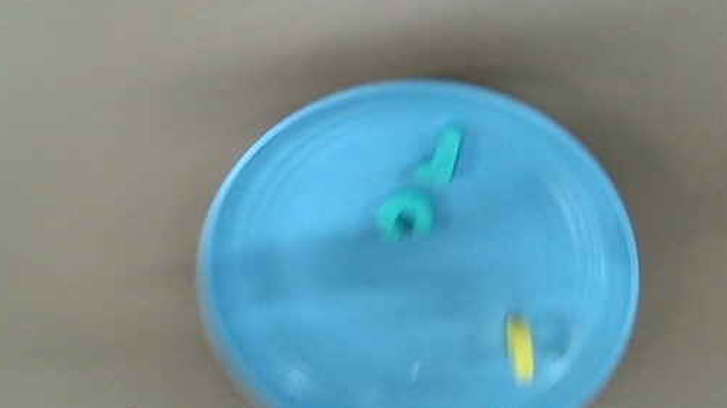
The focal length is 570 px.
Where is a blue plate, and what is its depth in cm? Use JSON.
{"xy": [315, 325], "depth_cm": 29.1}
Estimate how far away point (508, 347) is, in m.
0.28
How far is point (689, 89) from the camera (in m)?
0.23
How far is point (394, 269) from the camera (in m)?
0.28
